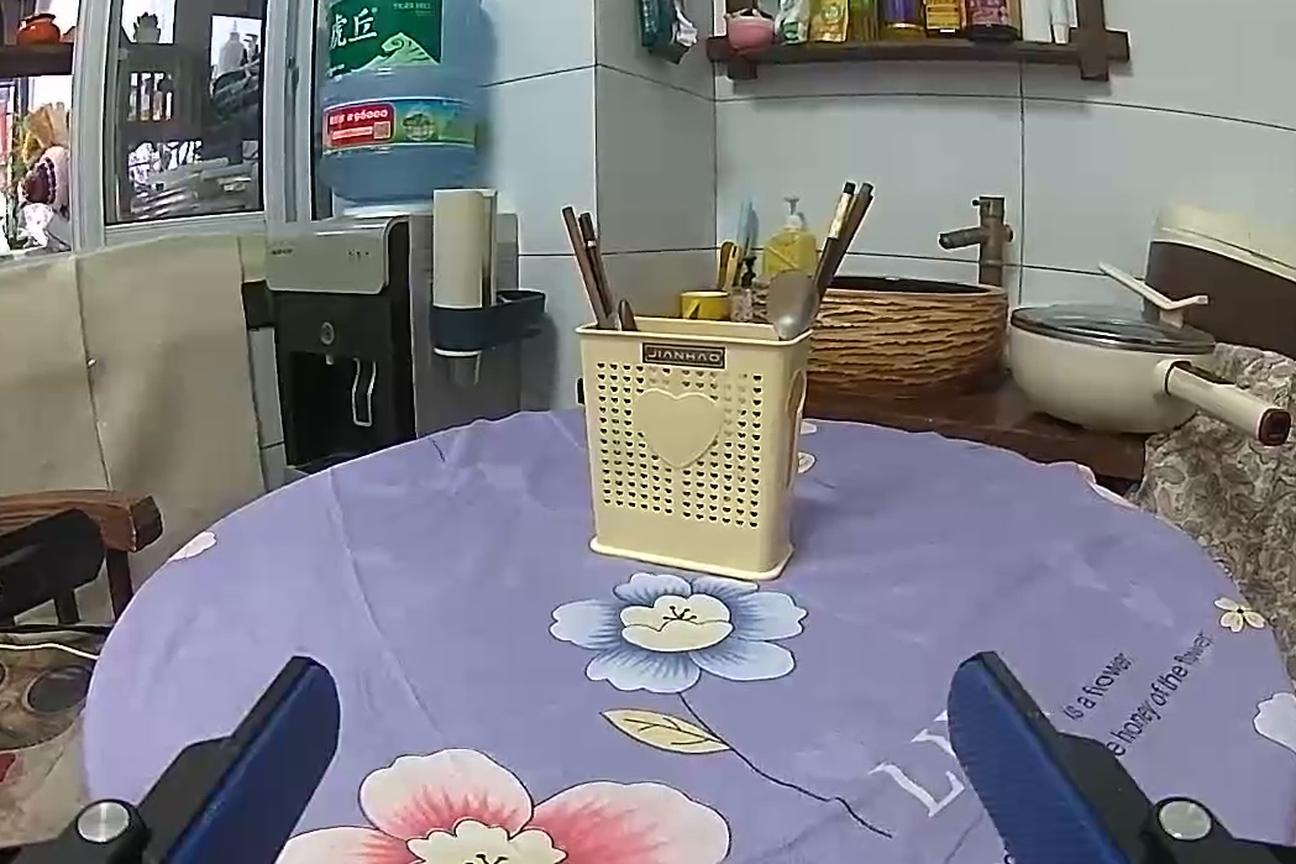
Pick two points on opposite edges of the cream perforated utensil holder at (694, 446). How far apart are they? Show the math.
Actual span ≈ 13.7 cm
Edge pixels: (588, 442), (795, 454)
Apparent span = √((795 − 588)² + (454 − 442)²) = 207 px
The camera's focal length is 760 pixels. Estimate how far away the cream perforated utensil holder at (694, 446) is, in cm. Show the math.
Depth = focal length × actual span / apparent span = 760 × 13.7 / 207 = 50.3 cm
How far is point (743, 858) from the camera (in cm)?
24.8
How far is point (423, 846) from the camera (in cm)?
25.4
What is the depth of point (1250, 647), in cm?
34.4
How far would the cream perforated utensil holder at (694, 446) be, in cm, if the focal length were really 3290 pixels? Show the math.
Depth = focal length × actual span / apparent span = 3290 × 13.7 / 207 = 217.7 cm
